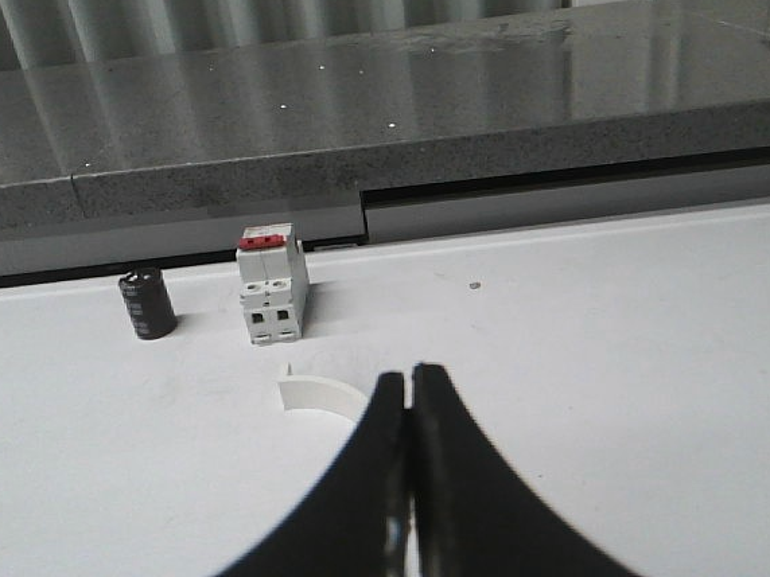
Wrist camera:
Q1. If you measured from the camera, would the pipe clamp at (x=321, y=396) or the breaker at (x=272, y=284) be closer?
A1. the pipe clamp

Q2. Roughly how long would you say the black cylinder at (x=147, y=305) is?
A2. about 5.4cm

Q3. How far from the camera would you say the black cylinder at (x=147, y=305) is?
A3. about 48.1cm

